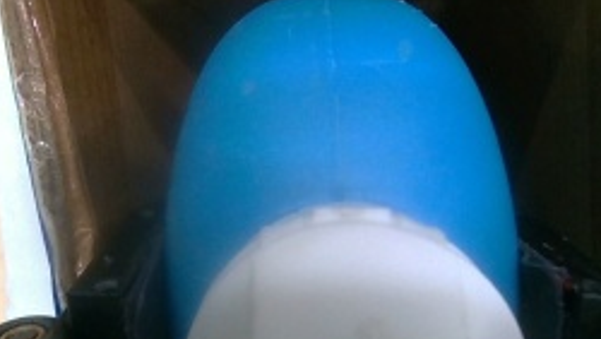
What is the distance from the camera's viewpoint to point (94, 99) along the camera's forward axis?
9.5 centimetres

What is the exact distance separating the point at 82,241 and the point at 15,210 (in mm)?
223

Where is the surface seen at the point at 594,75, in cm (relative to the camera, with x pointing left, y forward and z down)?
(-5.4, 10.0, -1.7)

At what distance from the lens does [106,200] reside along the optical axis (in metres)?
0.081

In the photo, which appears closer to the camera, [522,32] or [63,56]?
[63,56]

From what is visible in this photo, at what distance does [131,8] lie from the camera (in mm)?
104

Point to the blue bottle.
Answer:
(342,176)

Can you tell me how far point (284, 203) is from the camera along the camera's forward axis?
6.8cm

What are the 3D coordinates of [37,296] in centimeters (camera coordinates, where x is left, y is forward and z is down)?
(14.0, 26.6, 6.8)

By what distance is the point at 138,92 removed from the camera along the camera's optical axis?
11.6 cm

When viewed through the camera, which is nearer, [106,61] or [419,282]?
[419,282]

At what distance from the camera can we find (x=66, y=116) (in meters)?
0.084

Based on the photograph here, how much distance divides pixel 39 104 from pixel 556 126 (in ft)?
0.330

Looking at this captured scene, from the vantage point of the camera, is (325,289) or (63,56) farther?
(63,56)

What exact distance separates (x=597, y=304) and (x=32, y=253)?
26.5cm

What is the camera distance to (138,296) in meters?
0.069

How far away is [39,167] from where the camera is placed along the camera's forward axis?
0.081 m
